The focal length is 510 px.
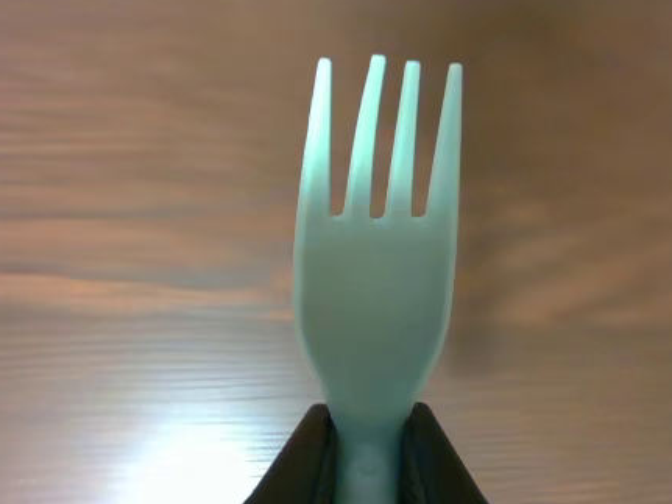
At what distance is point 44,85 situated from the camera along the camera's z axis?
0.25m

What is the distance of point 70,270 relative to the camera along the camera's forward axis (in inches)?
9.73

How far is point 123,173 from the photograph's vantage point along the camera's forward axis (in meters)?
0.24

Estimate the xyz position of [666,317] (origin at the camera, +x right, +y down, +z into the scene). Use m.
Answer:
(0.156, 0.031, 0.228)

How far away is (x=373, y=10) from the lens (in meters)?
0.24

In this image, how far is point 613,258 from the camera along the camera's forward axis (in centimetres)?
22.9

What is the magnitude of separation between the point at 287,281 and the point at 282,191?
0.139 ft

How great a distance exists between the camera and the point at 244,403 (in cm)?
24.2

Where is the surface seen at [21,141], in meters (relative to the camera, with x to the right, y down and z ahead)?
(-0.149, -0.052, 0.248)

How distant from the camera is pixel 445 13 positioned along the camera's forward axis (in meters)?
0.23

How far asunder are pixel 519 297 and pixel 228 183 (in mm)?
147

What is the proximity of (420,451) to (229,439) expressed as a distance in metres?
0.19

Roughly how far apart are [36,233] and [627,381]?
0.29 m

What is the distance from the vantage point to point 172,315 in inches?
9.61

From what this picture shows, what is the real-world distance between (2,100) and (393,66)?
18.6 centimetres

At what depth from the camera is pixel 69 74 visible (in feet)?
0.81

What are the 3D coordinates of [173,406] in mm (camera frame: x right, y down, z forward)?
(-77, 74, 244)

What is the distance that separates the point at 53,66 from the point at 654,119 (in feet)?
0.93
